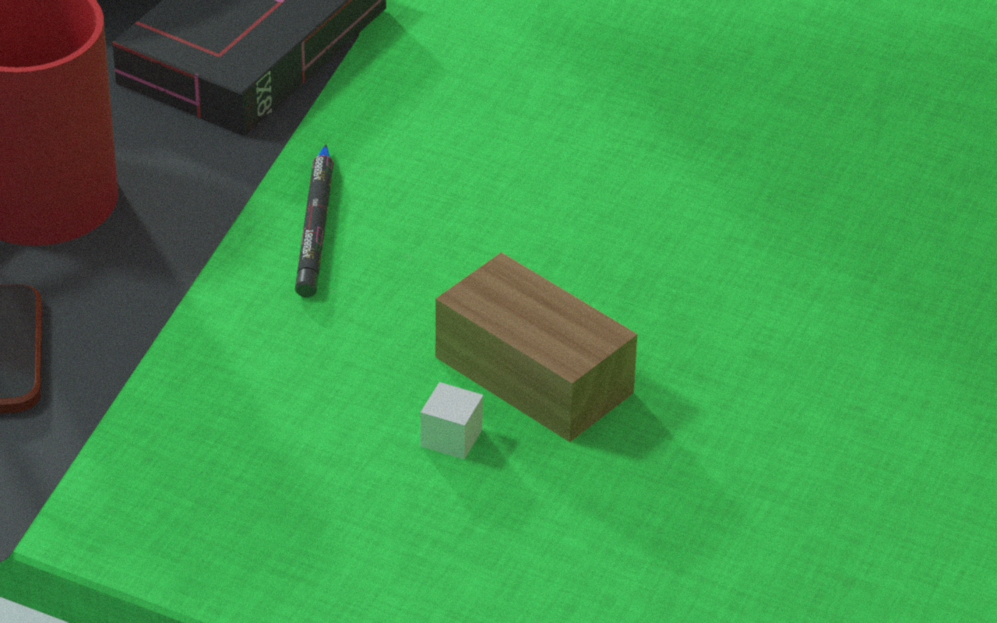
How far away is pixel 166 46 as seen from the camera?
1.43 metres

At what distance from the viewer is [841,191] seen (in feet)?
4.59

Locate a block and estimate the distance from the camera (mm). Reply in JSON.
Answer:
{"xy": [535, 346], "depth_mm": 1271}

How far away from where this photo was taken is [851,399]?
1298mm

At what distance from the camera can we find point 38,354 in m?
1.30

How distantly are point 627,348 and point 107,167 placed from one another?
25.1 cm

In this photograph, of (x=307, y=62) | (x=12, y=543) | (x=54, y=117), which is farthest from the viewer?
(x=307, y=62)

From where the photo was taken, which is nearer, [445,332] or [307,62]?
[445,332]

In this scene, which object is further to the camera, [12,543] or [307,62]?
[307,62]

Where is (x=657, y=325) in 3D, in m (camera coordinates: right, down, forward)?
(0.067, 0.006, 1.331)

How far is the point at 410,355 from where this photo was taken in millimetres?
1314

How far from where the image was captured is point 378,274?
1353 millimetres

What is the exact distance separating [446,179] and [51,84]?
19.2cm

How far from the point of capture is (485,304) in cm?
128.9

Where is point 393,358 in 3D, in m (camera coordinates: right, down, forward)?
(-0.044, 0.020, 1.313)

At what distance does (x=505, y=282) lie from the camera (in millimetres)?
1300

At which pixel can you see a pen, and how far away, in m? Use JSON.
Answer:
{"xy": [315, 224], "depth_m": 1.362}

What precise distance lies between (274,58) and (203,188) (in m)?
0.07

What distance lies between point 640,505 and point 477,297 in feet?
0.37
